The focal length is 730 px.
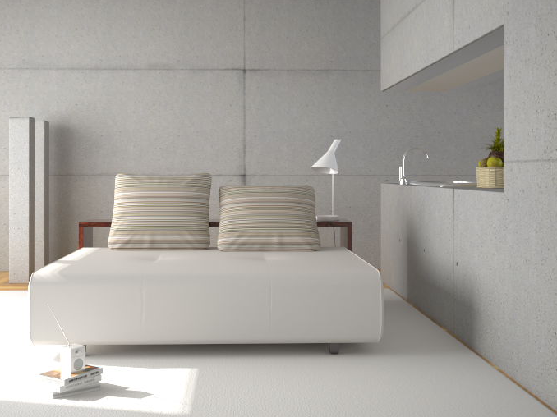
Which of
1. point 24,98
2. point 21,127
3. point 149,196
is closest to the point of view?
point 149,196

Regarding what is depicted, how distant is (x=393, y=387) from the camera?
387 centimetres

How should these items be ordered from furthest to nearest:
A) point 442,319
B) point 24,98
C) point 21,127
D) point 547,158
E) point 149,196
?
point 24,98 > point 21,127 > point 149,196 > point 442,319 > point 547,158

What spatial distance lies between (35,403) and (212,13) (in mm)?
5683

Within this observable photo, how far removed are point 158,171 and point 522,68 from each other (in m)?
5.22

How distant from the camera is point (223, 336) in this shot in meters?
4.42

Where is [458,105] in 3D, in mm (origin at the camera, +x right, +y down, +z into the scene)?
(2090, -1204, 8468)

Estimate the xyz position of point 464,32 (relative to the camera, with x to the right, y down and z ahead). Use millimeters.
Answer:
(1227, -1163, 4768)

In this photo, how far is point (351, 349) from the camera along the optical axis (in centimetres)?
469

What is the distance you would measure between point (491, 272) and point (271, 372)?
4.66 ft

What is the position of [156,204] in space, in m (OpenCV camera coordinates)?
(-0.96, -0.03, 5.72)

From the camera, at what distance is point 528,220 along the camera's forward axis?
3.79m

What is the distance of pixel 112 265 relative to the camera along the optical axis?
4.72 meters

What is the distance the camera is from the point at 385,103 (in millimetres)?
8416

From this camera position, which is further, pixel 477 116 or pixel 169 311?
pixel 477 116

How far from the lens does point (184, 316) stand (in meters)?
4.40

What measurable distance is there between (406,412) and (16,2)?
6.72 m

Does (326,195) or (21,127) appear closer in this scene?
(21,127)

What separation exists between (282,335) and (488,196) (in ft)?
4.89

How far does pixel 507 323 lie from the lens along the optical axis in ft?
13.5

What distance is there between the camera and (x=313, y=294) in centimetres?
444

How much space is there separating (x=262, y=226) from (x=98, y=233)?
3.31 metres

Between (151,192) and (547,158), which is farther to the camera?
(151,192)
